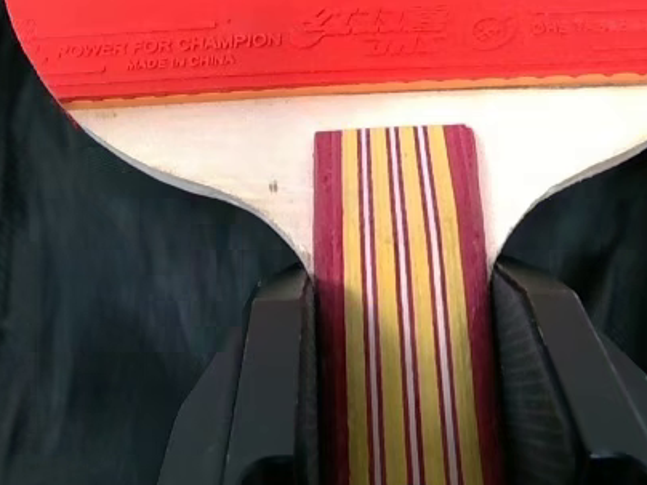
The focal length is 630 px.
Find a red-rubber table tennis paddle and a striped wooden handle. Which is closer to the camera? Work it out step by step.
Red-rubber table tennis paddle: at (239, 8), depth ≈ 11.0 cm
Striped wooden handle: at (410, 400), depth ≈ 7.9 cm
Compare the depths: 7.9 < 11.0
Closer: striped wooden handle
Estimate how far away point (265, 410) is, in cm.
6.3
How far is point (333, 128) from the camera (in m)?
0.105
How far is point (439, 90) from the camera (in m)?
0.106
